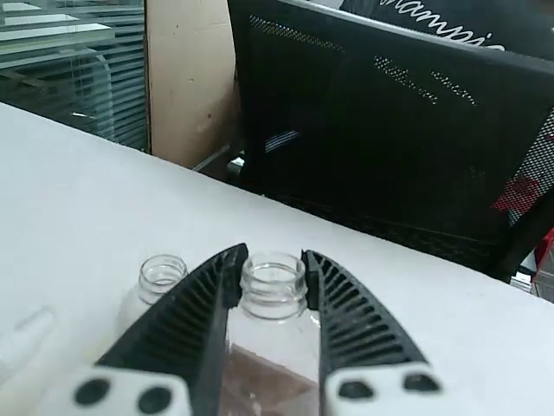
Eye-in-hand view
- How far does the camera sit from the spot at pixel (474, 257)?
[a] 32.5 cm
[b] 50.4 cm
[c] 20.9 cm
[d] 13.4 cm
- b
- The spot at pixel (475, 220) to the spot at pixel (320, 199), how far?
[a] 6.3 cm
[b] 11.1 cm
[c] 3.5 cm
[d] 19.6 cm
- d
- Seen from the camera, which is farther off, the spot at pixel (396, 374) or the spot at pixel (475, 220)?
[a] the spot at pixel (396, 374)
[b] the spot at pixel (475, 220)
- b
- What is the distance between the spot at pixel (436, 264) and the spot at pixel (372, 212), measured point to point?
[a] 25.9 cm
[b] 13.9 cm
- b
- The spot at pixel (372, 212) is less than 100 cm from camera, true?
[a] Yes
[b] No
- a
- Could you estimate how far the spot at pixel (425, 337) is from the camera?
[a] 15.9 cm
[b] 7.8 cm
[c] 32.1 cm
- c
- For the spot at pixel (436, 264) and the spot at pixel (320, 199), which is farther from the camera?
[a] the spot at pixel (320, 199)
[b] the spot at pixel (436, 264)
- a
